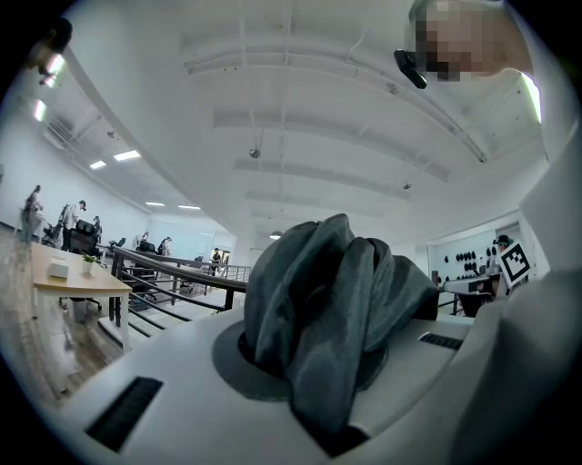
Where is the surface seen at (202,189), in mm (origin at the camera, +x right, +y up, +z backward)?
(-1891, 878, -2529)

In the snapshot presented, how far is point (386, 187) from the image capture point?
3.627 m

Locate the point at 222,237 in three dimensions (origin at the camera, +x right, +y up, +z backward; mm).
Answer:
(-2908, -278, -5358)

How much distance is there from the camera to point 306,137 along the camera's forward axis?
2.507m

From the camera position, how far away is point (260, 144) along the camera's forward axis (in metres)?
2.605

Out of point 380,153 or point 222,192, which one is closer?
point 380,153

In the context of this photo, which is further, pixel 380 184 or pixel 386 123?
pixel 380 184

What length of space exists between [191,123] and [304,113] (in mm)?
1898

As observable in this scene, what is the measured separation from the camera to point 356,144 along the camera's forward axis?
2.247 meters

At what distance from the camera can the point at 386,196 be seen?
3.904 m

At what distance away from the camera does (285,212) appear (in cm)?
568.2

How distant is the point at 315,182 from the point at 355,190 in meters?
1.285

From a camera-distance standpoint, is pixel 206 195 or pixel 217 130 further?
pixel 206 195

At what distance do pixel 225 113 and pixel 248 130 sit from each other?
21.82 inches

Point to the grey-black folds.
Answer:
[337, 290]

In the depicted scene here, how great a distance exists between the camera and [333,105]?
1709mm

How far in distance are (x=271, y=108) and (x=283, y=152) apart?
3.356 ft

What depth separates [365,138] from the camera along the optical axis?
7.210 feet
